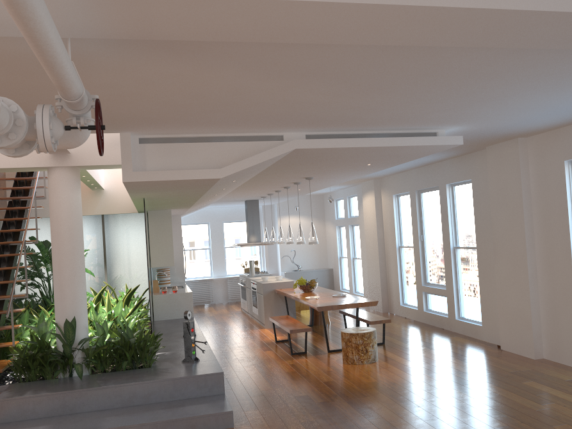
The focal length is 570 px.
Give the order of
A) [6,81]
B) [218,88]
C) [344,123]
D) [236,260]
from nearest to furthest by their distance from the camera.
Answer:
[6,81] < [218,88] < [344,123] < [236,260]

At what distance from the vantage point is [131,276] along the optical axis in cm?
1037

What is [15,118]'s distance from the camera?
2.42m

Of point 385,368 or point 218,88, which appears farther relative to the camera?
point 385,368

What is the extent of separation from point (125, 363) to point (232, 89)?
350 cm

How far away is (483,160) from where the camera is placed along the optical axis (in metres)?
7.87

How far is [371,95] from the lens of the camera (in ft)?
14.0

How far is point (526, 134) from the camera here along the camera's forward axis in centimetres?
664

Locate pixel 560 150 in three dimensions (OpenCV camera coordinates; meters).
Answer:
(3.10, -0.72, 6.37)

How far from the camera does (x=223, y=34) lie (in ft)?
8.42

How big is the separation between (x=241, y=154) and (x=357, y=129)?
1172mm

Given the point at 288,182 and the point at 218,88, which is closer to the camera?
the point at 218,88

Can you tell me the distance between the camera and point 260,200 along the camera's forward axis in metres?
13.0

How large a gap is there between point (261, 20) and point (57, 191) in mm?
4323

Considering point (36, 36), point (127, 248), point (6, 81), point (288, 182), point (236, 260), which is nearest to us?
point (36, 36)

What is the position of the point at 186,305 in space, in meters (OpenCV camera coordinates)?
(-1.74, 1.59, 9.90)

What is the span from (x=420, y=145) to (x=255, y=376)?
134 inches

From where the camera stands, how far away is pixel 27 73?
323cm

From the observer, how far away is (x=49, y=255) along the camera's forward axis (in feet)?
30.1

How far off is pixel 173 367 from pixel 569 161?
4.92 m

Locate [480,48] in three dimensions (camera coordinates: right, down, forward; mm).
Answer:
(1117, -957, 3251)

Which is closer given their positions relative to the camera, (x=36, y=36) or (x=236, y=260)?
(x=36, y=36)

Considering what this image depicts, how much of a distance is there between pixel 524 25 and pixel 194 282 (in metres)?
13.1
